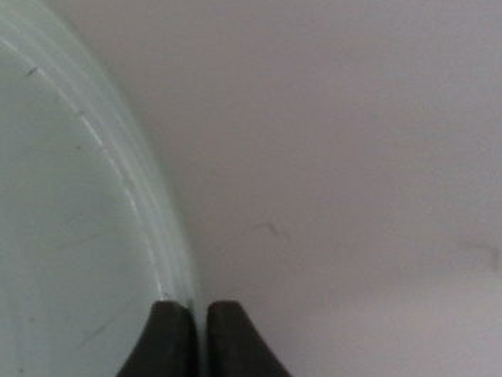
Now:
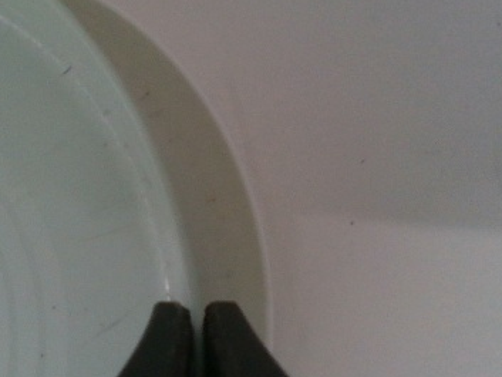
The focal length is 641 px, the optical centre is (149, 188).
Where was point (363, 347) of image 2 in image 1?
out of view
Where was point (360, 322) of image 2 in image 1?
out of view
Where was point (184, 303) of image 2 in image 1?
moved
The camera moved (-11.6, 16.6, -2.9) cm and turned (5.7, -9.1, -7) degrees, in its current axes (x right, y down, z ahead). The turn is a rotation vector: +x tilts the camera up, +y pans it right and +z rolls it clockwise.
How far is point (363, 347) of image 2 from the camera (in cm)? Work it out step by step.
In image 1: out of view, so can't triangulate
Depth ~ 14.7 cm
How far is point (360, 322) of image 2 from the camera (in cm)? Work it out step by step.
In image 1: out of view, so can't triangulate
Depth ~ 14.8 cm
